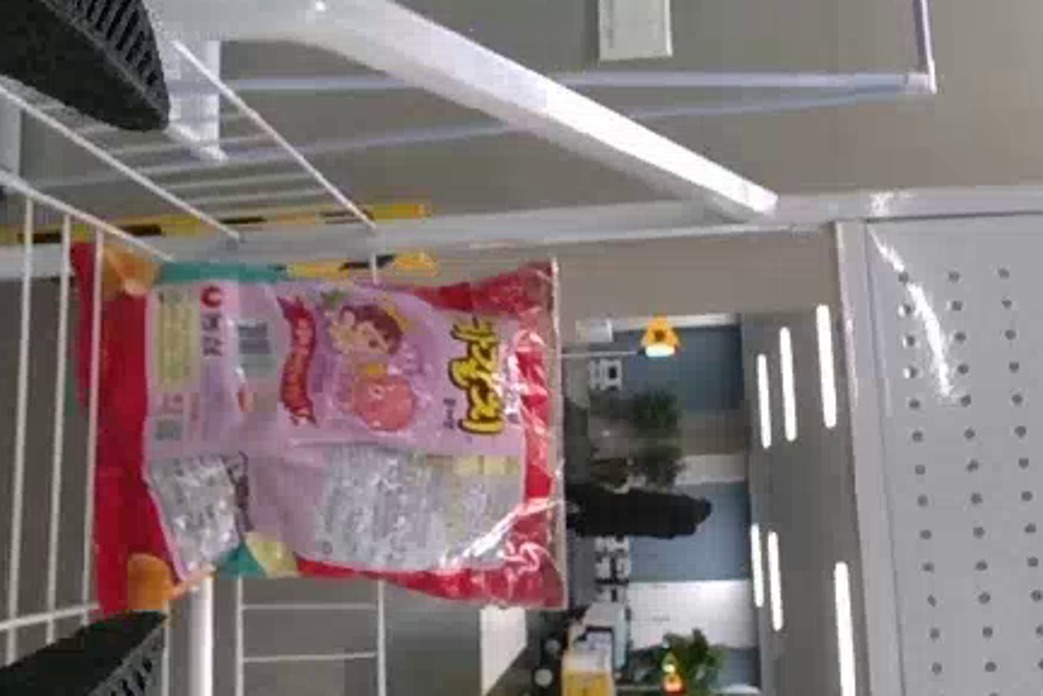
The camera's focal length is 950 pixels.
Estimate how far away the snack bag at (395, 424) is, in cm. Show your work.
Actual size ≈ 21.1 cm
Endpoints: (97, 428), (557, 423)
Apparent size = √((557 - 97)² + (428 - 423)²) = 460 px
Distance = focal length × actual size / apparent size = 950 × 21.1 / 460 = 43.6 cm
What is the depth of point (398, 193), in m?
1.601
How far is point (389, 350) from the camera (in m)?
0.441
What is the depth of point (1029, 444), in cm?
46.5
